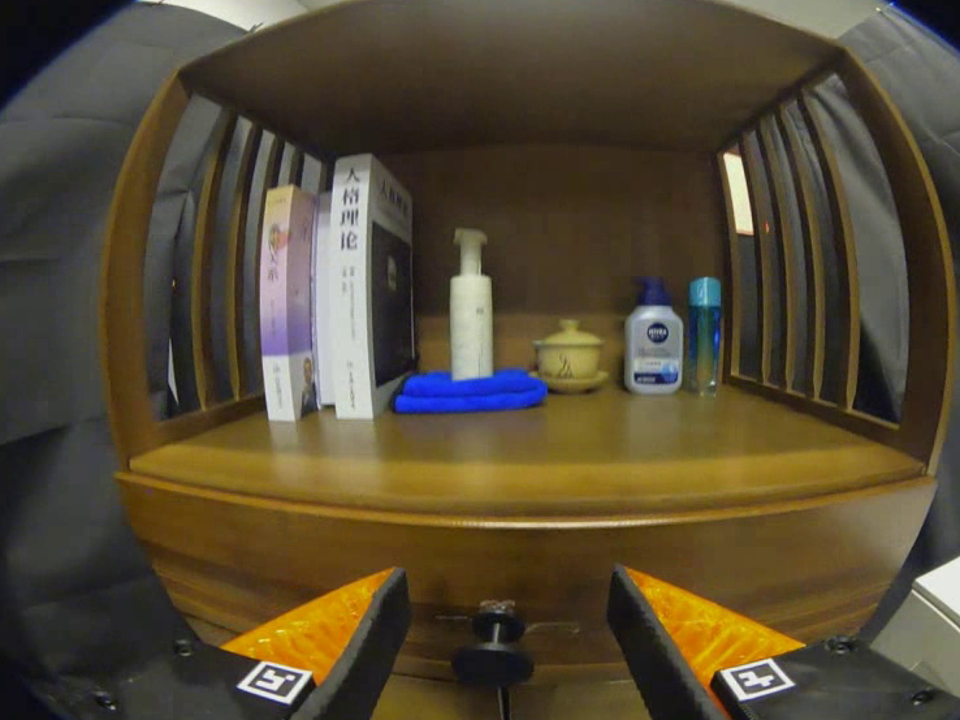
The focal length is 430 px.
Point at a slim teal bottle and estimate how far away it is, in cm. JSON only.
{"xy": [705, 288], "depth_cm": 40.0}
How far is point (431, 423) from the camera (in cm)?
32.9
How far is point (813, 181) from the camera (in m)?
0.262
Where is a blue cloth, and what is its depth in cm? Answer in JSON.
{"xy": [509, 382], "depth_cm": 37.3}
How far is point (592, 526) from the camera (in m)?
0.172
